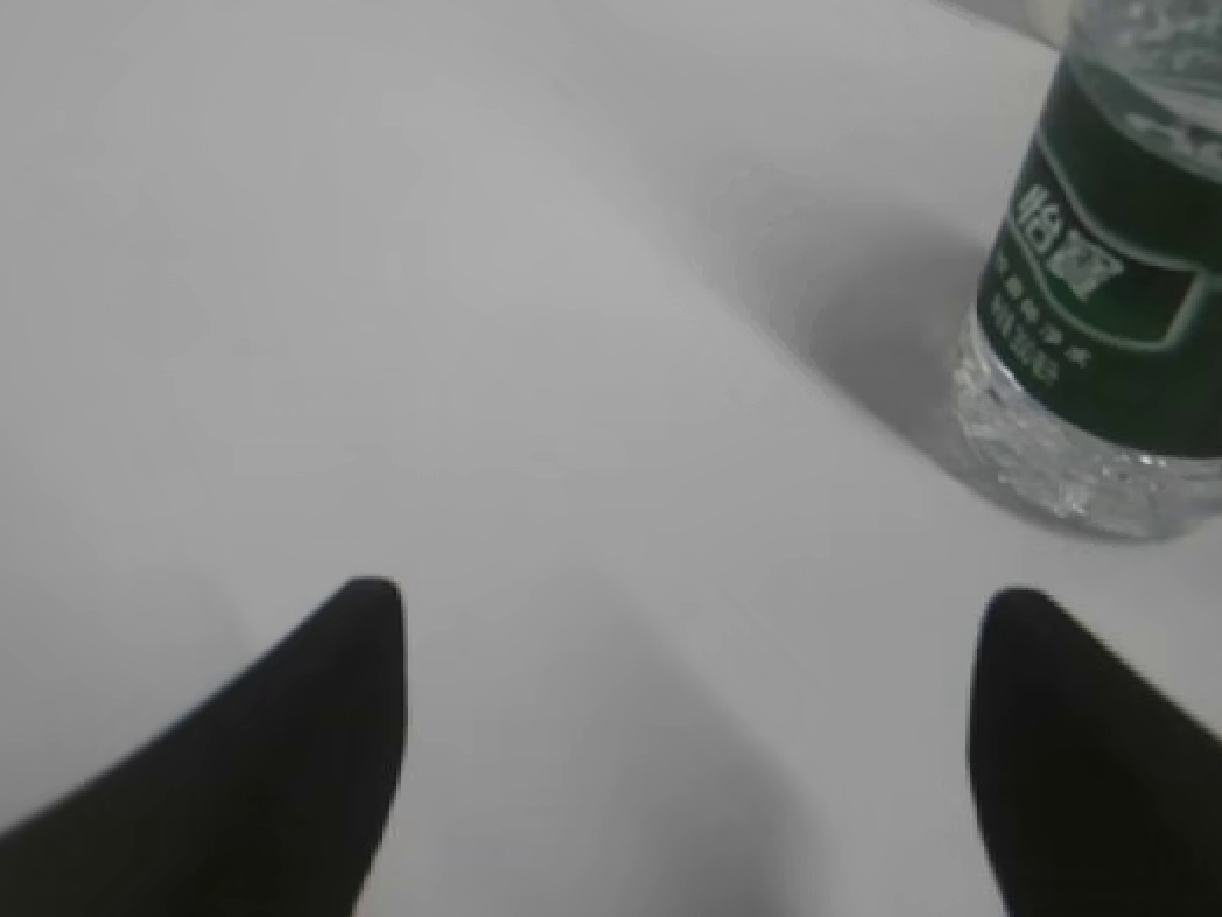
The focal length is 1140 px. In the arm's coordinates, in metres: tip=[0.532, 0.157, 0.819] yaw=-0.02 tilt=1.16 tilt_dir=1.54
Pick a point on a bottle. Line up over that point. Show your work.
Bottle: at (1171, 278)
Where the gripper would land: (689, 875)
Error right in the image ≈ 0.064 m
Error up in the image ≈ 0.059 m
Image right, in the arm's axes = (cos(yaw), sin(yaw)) = (cos(-0.02), sin(-0.02)) = (1.000, -0.020)
Image up, in the arm's axes = (-sin(yaw), cos(yaw)) = (0.020, 1.000)
Move = error right × image right + error up × image up = 0.064 × (1.000, -0.020) + 0.059 × (0.020, 1.000) = (0.065, 0.058) m
Target = tip + move = (0.532, 0.157) + (0.065, 0.058) = (0.597, 0.215) m
Length of the move = √(0.065² + 0.058²) = 0.087 m
Lined up already (within 0.02 m)? 0.087 ≥ 0.02, so no
